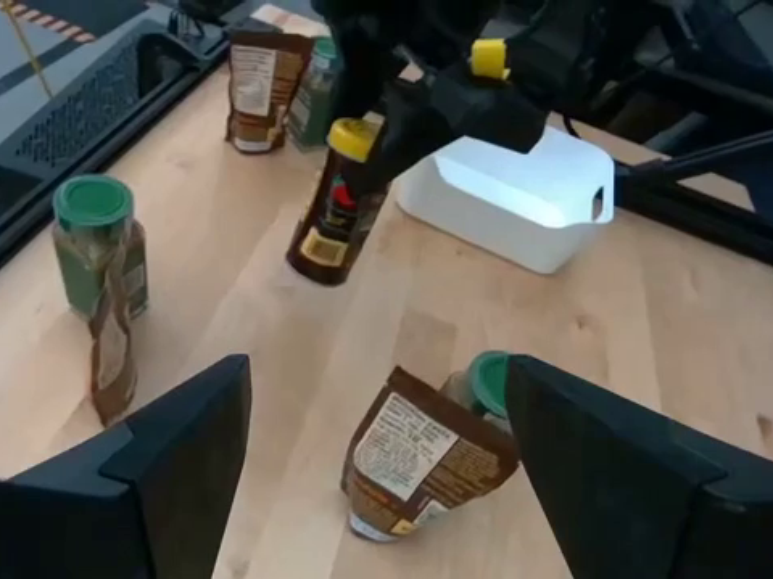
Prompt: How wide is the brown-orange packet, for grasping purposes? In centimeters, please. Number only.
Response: 7.0

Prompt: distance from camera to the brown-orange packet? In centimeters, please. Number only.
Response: 27.7

